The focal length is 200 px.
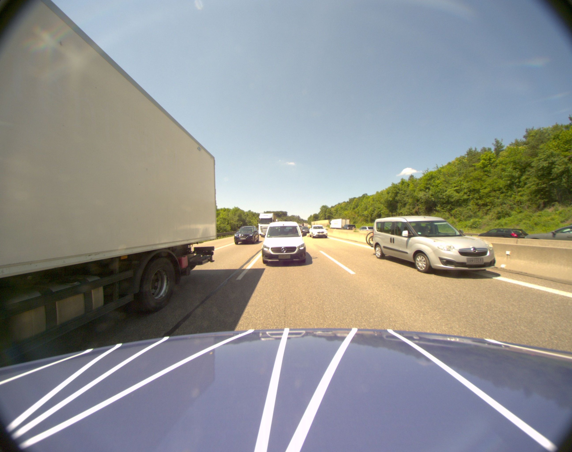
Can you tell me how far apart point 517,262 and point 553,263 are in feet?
2.55

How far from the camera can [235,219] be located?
6387cm

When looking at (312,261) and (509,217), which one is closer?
(312,261)

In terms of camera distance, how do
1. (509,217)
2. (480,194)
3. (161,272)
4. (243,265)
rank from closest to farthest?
(161,272)
(243,265)
(509,217)
(480,194)

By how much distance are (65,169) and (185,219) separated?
8.55ft

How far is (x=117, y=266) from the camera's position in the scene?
113 inches

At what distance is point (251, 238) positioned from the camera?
58.7 feet

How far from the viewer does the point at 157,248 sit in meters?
3.73

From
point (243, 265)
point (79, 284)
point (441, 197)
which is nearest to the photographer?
point (79, 284)

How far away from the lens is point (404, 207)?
200 feet

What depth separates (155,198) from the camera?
376 cm

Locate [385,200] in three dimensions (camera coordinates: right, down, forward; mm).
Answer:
(33922, -9596, 69236)

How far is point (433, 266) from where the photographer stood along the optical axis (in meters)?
5.74

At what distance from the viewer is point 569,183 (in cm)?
2853

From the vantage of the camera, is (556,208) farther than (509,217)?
No

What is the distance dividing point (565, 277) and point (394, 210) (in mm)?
70586

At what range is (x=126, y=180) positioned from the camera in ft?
10.1

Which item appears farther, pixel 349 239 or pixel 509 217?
pixel 509 217

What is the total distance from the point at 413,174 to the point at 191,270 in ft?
284

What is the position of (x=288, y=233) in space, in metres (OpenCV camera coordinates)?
(0.10, 0.26, 10.49)

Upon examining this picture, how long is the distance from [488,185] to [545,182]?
346 inches

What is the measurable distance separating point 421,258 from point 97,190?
297 inches

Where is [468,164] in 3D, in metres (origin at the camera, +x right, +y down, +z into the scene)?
(40.87, -14.24, 45.35)
